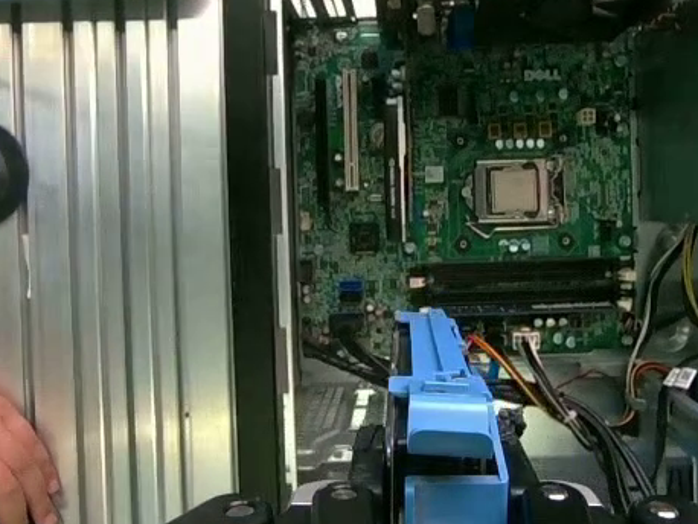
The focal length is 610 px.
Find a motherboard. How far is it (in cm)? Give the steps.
Pixel: (467, 189)
Opposite edges: (463, 51), (465, 328)
Apparent size = √((465 − 463)² + (328 − 51)²) = 277 px
Physical size ≈ 19.9 cm
Distance = focal length × physical size ÷ apparent size = 610 × 19.9 ÷ 277 = 43.8 cm
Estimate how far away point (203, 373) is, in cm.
46.0
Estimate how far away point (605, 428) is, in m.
0.383
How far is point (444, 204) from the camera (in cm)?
43.9
